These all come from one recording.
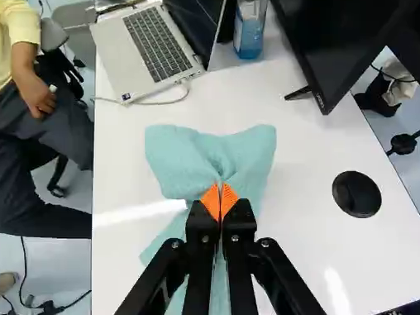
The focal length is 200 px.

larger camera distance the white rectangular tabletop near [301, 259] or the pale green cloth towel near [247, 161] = white rectangular tabletop
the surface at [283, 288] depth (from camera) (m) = 0.09
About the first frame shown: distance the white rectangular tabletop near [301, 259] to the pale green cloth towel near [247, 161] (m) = 0.24
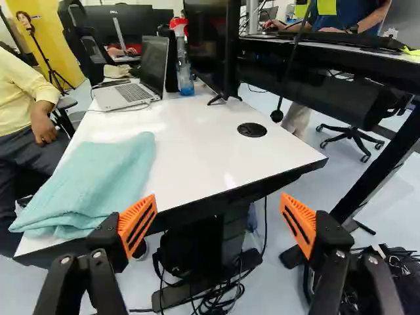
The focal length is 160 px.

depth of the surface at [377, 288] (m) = 0.08
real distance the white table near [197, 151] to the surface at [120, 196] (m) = 0.19
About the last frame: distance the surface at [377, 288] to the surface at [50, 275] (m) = 0.19
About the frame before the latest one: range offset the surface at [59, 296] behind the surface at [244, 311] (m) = 0.94
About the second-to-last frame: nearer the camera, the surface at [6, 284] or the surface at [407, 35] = surface at [407, 35]
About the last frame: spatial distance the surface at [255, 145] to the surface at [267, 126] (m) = 0.13
